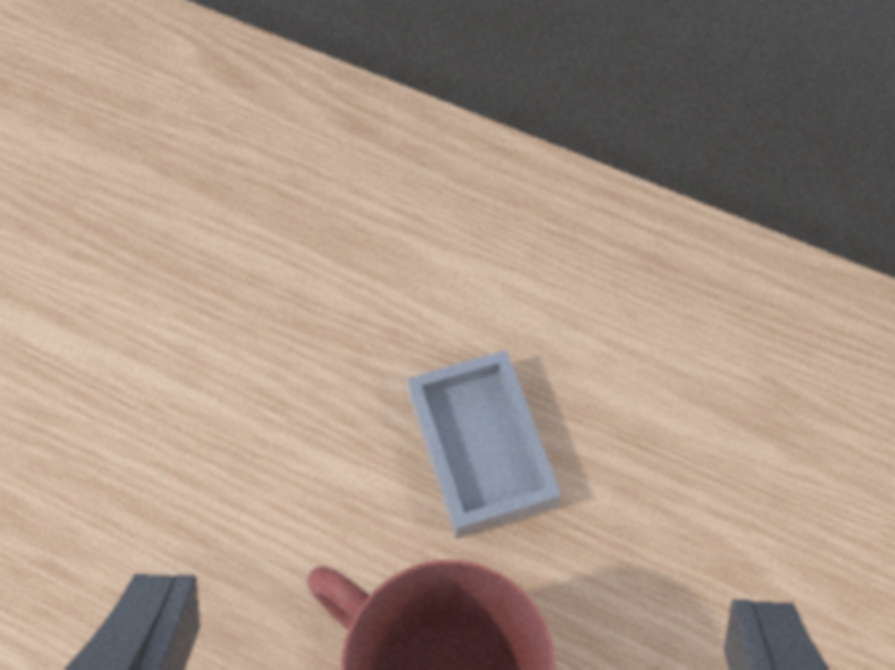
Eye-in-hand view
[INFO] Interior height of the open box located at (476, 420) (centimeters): 1.2
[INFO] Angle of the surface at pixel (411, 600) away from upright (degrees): 4
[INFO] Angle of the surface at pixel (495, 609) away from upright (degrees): 4
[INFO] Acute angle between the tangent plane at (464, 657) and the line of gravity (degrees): 90
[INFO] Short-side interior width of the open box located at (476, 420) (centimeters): 3.7
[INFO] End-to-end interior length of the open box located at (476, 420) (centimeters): 6.3
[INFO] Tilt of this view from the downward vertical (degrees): 26
